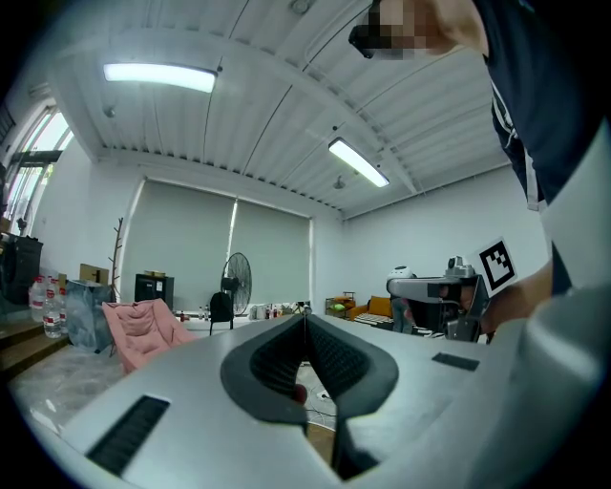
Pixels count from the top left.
Which one is less deep in the scene, pixel (181, 213) or pixel (305, 281)?
pixel (181, 213)

Which one is less deep in the scene, pixel (315, 308) or pixel (218, 183)?
pixel (218, 183)

Which one is less deep in the scene, pixel (189, 188) or pixel (328, 287)?
pixel (189, 188)

Estimate the distance between the camera and pixel (270, 246). Answer in m. Digits only.
2.90

How far is pixel (189, 188) away from pixel (218, 183) in m? Digits only.
0.57

Straight-line distance, pixel (305, 281) to pixel (181, 213) in m? Digits only.
2.82

